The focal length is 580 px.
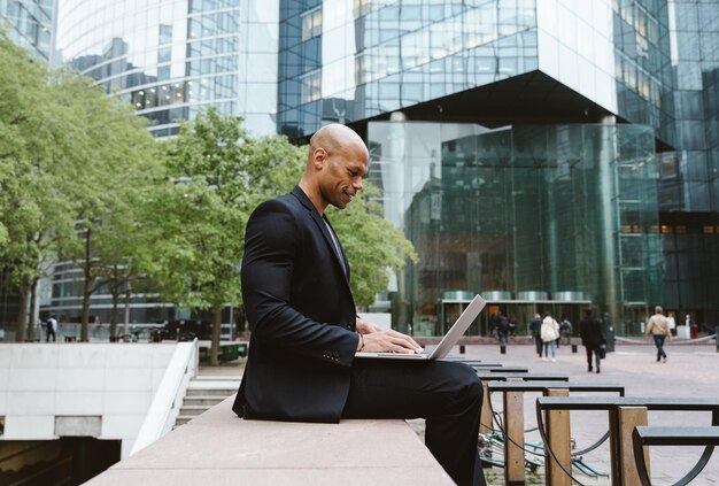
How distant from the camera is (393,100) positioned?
38094 mm

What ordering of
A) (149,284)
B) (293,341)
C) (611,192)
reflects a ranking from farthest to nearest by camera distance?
(611,192) > (149,284) > (293,341)

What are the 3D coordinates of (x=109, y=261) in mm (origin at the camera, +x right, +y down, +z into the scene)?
(-11492, 845, 26828)

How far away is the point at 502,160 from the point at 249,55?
2034 cm

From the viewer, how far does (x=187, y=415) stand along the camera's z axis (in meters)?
16.0

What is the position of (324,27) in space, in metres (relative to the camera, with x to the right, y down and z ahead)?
(-2.52, -15.55, 42.00)

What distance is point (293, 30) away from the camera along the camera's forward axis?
4397 centimetres

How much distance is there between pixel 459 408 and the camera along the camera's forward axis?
2.37 meters

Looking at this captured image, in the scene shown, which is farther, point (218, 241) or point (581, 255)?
point (581, 255)

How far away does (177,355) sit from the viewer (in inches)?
685

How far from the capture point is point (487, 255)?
128 feet

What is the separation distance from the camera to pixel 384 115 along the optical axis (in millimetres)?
39094

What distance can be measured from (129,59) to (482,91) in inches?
1148

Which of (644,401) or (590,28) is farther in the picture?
(590,28)

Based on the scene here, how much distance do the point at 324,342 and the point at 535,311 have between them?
3782 centimetres

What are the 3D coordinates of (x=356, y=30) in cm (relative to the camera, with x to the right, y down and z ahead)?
(-19, -1441, 3956)

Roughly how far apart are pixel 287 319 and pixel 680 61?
5672cm

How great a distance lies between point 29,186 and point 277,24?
104 ft

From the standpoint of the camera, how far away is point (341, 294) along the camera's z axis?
270 cm

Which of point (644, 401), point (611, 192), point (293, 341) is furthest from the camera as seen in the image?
point (611, 192)

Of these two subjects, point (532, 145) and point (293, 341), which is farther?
point (532, 145)

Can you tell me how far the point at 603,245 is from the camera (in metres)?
38.2

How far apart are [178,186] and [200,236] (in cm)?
204
